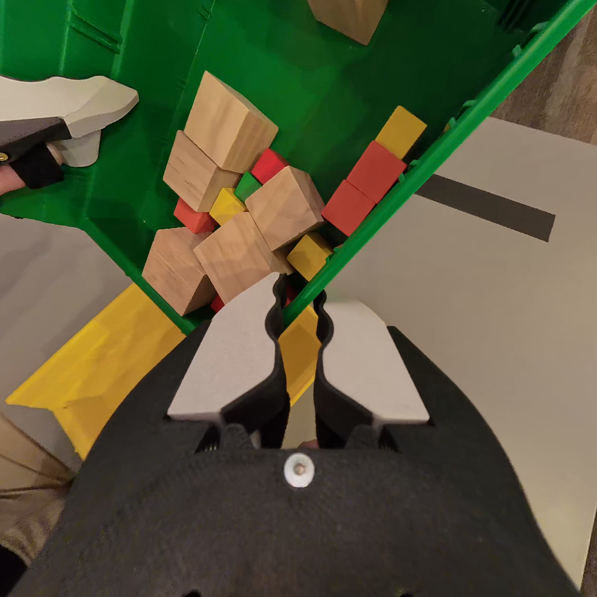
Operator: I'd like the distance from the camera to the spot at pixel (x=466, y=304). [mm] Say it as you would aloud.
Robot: three hundred forty-two millimetres
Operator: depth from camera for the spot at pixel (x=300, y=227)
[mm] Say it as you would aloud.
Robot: one hundred fifty-seven millimetres
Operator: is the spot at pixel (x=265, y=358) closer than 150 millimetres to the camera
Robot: yes
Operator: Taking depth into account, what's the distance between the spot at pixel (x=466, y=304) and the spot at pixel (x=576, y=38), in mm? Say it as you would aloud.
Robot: two thousand one hundred nine millimetres
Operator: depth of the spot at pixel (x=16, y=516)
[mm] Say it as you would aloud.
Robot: three hundred thirty-three millimetres
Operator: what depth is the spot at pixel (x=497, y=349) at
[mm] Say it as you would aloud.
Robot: three hundred twenty-three millimetres
